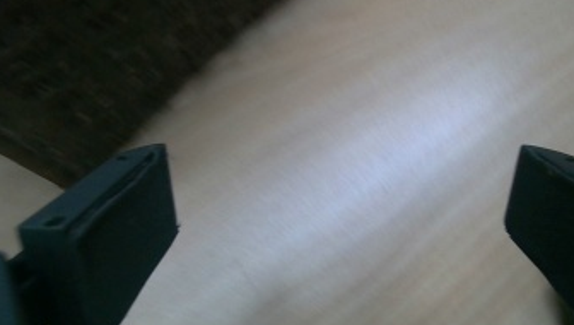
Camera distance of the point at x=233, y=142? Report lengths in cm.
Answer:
Close to 19.8 centimetres.
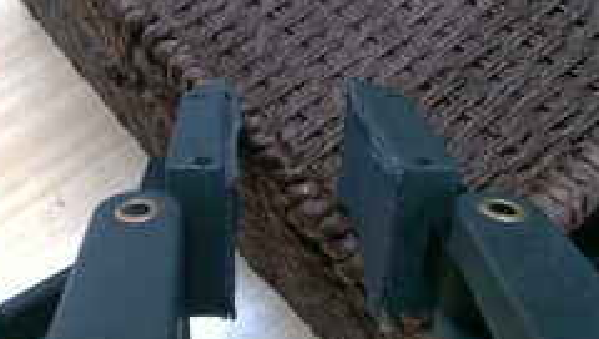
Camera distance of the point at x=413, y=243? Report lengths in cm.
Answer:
Close to 8.8 centimetres.
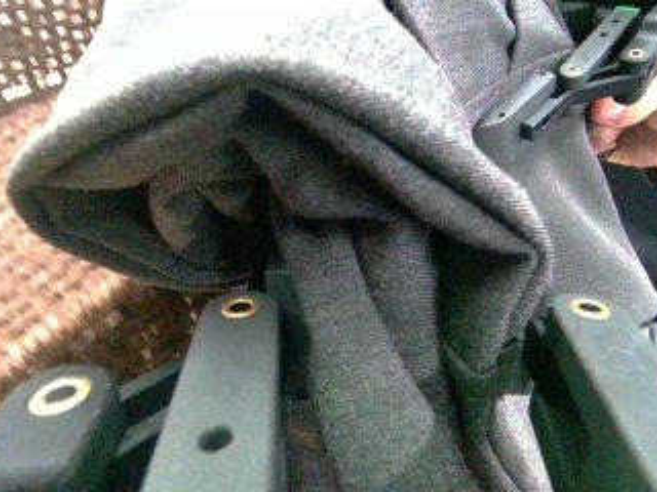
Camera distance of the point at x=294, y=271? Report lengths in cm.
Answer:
Close to 8.1 centimetres.
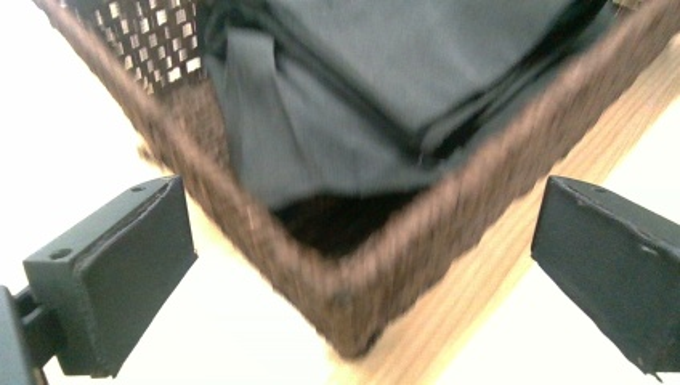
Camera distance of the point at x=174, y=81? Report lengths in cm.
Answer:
Close to 29.2 centimetres.
